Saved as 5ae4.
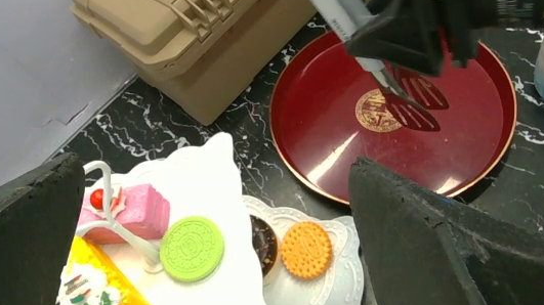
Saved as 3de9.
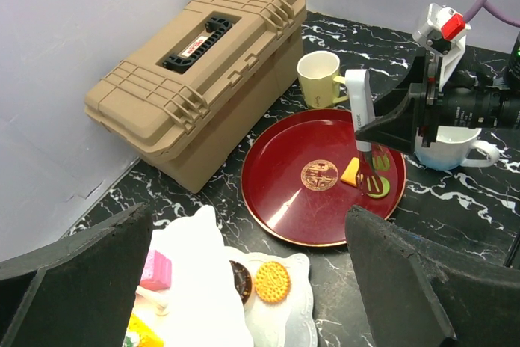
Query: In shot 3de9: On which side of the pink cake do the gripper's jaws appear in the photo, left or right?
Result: right
